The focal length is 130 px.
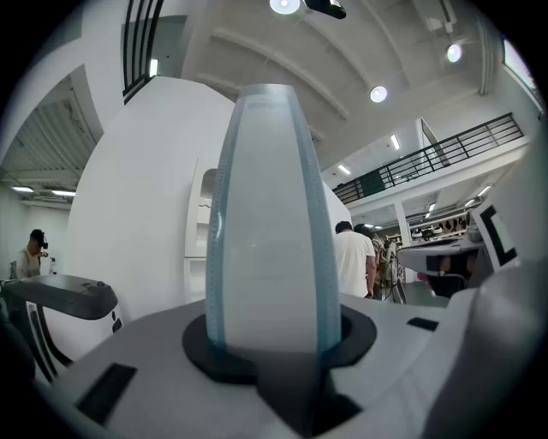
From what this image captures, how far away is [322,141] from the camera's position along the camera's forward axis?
461.0 cm

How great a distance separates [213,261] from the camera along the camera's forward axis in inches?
2.32

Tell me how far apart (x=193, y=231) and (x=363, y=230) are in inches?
71.91

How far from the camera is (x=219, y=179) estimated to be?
69 millimetres

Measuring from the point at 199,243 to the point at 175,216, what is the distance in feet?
0.989

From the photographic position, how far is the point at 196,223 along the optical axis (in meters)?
0.663

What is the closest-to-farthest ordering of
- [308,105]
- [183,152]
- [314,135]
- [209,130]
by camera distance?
[183,152] → [209,130] → [308,105] → [314,135]

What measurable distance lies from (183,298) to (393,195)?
15.614 feet

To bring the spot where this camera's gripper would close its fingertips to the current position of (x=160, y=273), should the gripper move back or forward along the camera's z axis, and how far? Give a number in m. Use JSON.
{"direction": "forward", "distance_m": 0.481}

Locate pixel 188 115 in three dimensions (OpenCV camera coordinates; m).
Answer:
(-0.918, -1.121, 0.981)

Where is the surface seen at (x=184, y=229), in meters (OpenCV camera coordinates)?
(-0.598, 0.054, 0.746)

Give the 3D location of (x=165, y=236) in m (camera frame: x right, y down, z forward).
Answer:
(-0.692, 0.095, 0.667)

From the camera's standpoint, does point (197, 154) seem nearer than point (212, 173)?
No

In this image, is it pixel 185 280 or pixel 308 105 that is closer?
pixel 185 280

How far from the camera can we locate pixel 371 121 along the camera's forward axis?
2858 millimetres

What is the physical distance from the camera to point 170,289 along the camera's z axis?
1.963 feet

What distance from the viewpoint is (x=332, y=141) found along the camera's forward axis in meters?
4.290

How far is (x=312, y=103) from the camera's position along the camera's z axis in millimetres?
3076

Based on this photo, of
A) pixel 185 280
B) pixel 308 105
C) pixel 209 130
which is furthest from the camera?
pixel 308 105

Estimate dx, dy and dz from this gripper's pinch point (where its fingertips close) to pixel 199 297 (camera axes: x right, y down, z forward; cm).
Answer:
(-45.6, 39.7, 51.6)

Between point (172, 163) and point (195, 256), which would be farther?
point (172, 163)

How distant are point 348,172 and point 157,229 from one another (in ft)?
20.137

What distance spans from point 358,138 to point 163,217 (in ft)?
17.584

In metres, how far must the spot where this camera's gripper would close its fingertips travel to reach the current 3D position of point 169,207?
0.954

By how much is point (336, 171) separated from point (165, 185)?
242.61 inches

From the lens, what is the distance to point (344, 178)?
504.6cm

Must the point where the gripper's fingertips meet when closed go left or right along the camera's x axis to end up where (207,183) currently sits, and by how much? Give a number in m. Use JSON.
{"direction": "left", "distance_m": 0.448}
